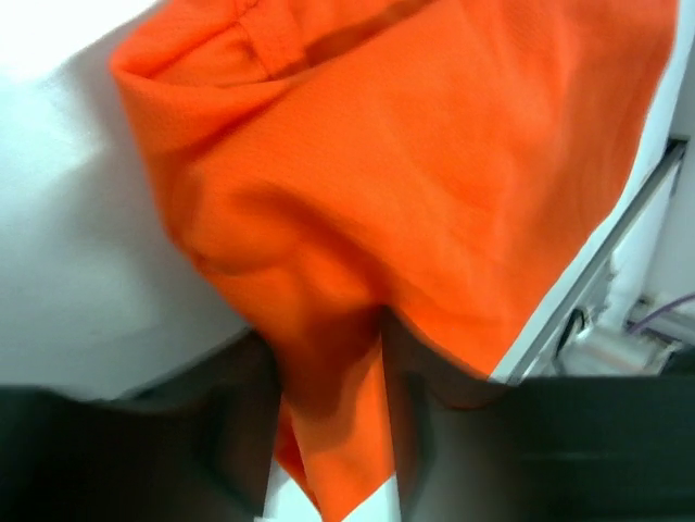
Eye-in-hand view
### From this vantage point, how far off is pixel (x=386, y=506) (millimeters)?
I'd estimate 289 mm.

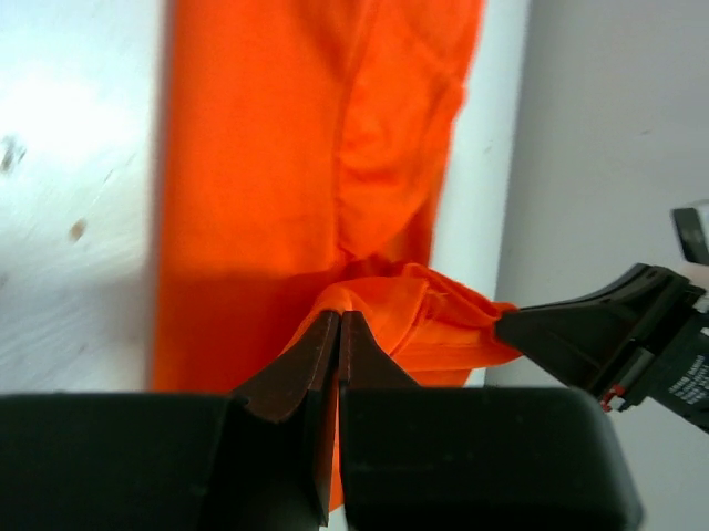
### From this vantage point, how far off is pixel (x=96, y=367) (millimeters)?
I'd estimate 146 mm.

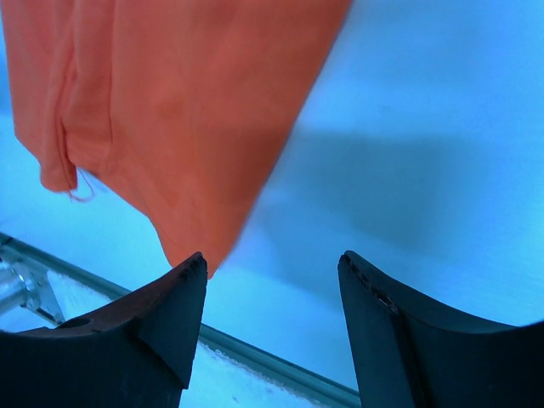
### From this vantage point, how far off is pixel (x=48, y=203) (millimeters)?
I'd estimate 340 mm.

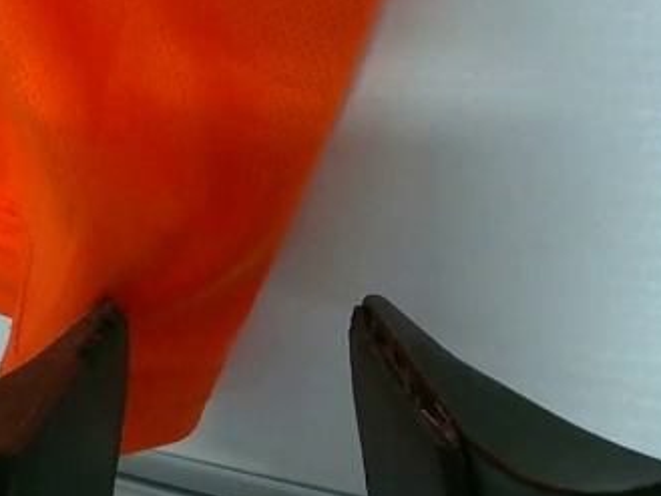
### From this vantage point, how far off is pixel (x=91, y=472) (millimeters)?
I'd estimate 108 mm.

